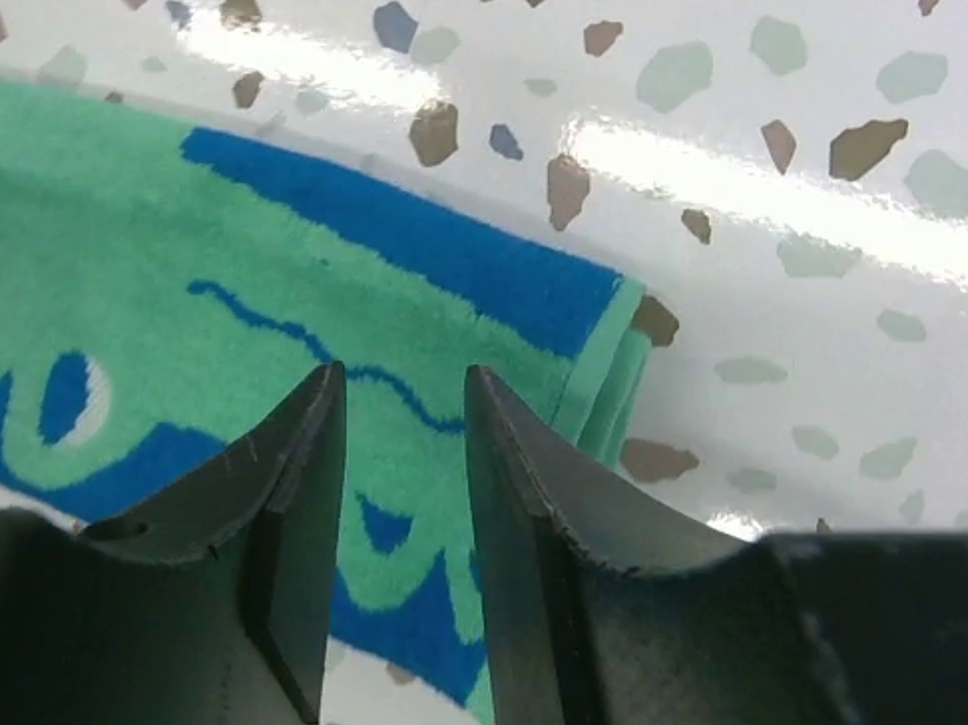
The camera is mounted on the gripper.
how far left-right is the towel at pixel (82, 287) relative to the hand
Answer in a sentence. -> It comes to 98 mm to the left.
